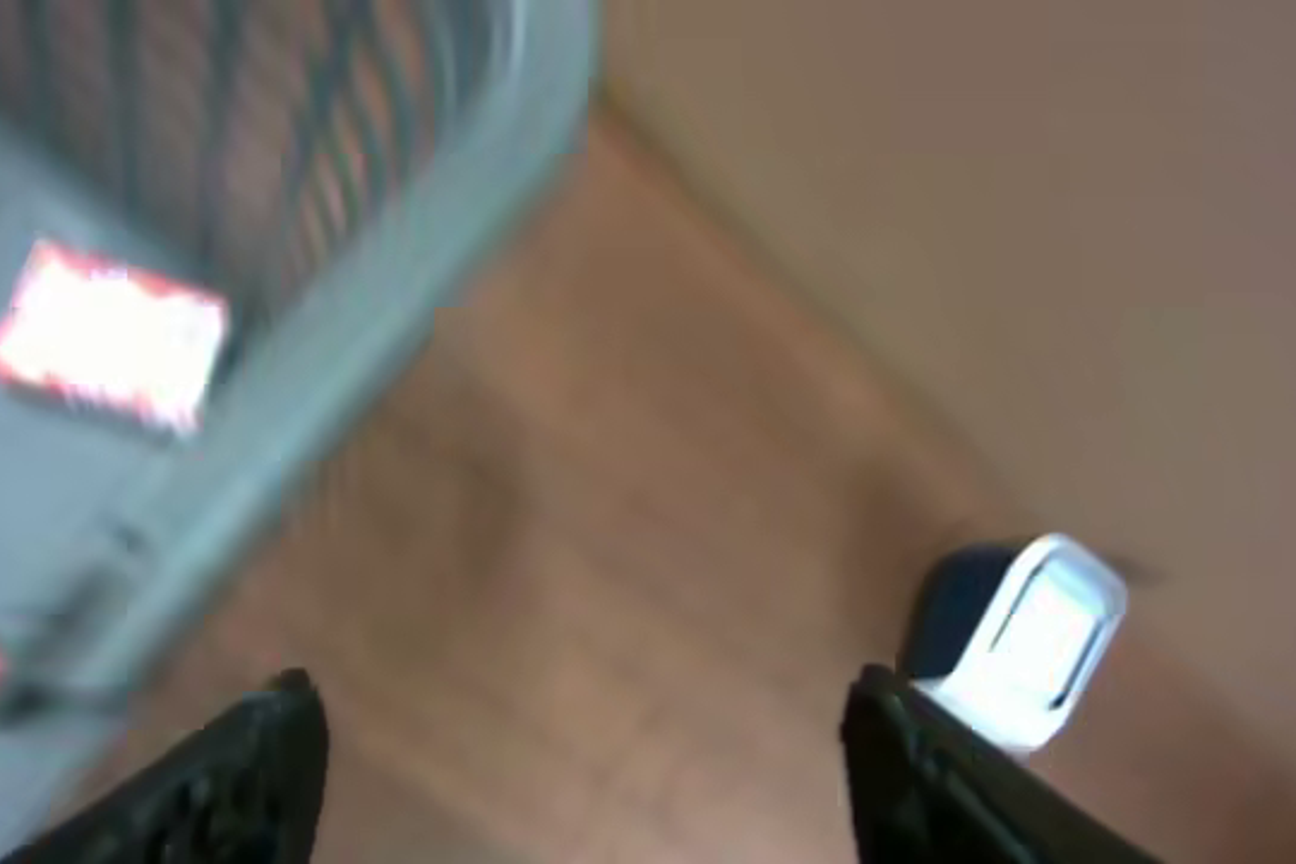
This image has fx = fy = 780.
Query: The red-and-white packet width (inches)? Roughly is fine. Tell me briefly.
Result: The red-and-white packet is roughly 3 inches across.
Query: Camera-to-red-and-white packet range (inches)? Roughly is fine. Answer in a sentence.
Result: The camera's distance to the red-and-white packet comes out to 12 inches.
